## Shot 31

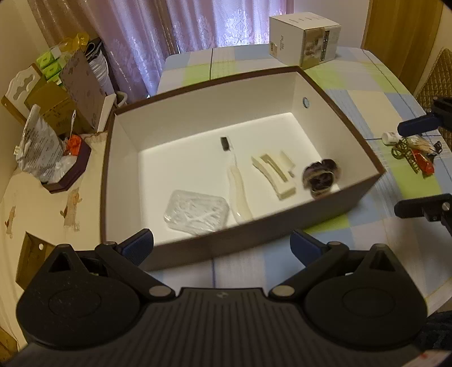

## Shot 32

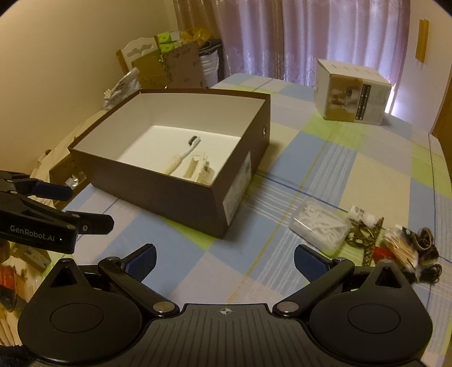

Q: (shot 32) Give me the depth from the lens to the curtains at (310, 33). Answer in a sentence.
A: Seen from the camera, the curtains at (310, 33) lie at a depth of 101.9 centimeters.
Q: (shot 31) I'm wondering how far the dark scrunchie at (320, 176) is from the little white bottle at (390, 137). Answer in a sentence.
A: The 3D distance between the little white bottle at (390, 137) and the dark scrunchie at (320, 176) comes to 22.9 centimeters.
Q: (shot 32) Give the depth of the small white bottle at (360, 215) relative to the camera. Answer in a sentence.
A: The camera sees the small white bottle at (360, 215) at a depth of 28.0 centimeters.
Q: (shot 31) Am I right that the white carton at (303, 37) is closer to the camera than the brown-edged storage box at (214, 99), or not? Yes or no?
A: No
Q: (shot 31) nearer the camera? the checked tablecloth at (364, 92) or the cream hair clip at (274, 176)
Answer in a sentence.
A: Of the two, the checked tablecloth at (364, 92) and the cream hair clip at (274, 176), the one nearest the camera is the cream hair clip.
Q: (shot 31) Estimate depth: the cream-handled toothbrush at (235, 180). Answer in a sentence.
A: The cream-handled toothbrush at (235, 180) is at a depth of 34.1 centimeters.
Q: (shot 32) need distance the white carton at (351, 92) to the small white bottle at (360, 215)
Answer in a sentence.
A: The actual distance between the white carton at (351, 92) and the small white bottle at (360, 215) is close to 32.6 centimeters.
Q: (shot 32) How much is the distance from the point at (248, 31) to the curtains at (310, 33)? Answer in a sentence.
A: The vector from the point at (248, 31) to the curtains at (310, 33) has a length of 46.4 centimeters.
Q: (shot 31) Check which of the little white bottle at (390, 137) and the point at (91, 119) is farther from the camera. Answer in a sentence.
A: Between the little white bottle at (390, 137) and the point at (91, 119), the object deeper in the scene is the point at (91, 119).
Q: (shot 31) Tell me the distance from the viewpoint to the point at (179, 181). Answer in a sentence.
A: The distance between the lens and the point at (179, 181) is 36.3 centimeters.
